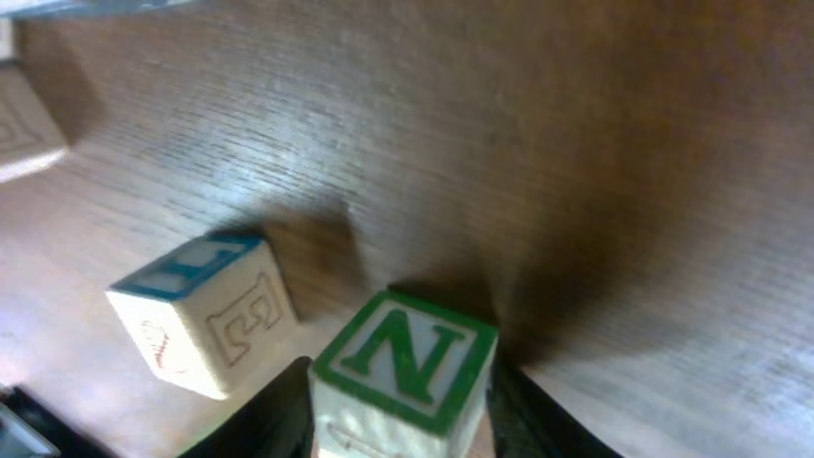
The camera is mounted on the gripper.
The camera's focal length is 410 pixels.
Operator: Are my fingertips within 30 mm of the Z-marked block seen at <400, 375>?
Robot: Yes.
